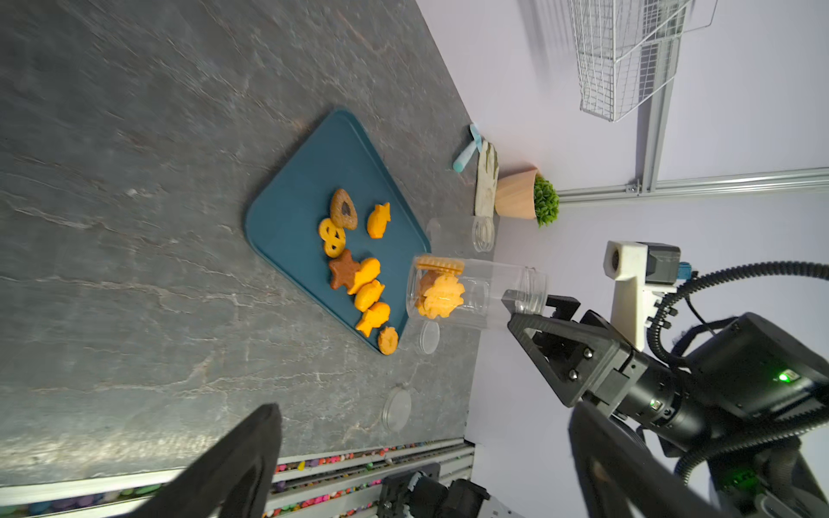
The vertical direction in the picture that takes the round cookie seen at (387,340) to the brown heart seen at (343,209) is up.
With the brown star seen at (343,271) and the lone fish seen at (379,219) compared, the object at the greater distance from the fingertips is the lone fish.
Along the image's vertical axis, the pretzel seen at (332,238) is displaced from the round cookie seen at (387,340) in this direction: up.
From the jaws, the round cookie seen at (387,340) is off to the left as seen in the photo.
